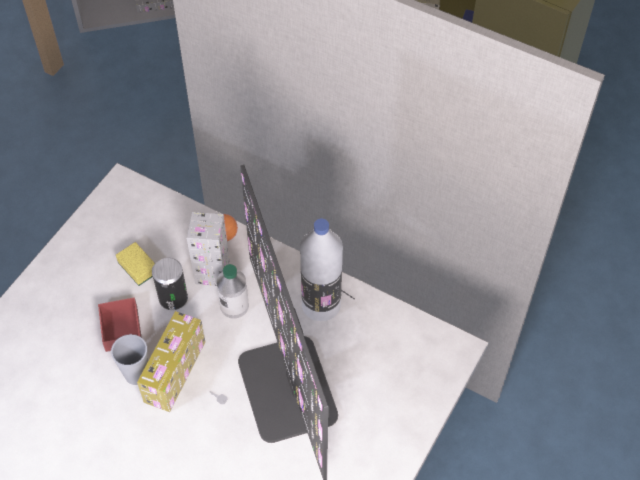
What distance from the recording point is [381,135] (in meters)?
2.482

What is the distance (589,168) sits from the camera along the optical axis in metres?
3.676

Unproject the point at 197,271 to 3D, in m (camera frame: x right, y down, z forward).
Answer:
(-0.272, 0.070, 2.338)

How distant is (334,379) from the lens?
225.2 cm

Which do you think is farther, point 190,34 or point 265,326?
point 190,34

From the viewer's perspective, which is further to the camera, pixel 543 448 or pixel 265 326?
pixel 543 448

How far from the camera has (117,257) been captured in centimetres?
238.8

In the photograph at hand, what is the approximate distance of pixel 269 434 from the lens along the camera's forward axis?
217.1 cm

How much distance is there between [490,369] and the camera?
3.044 m

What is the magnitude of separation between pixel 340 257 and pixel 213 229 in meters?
0.287

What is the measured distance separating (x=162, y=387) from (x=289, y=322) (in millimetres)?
398

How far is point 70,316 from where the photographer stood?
233.8cm

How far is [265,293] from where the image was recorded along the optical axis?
2.140m

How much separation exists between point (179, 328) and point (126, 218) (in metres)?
0.399

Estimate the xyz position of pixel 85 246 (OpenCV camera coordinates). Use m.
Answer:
(-0.544, 0.015, 2.442)

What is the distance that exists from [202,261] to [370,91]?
0.539 metres

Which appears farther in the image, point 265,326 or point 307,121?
point 307,121
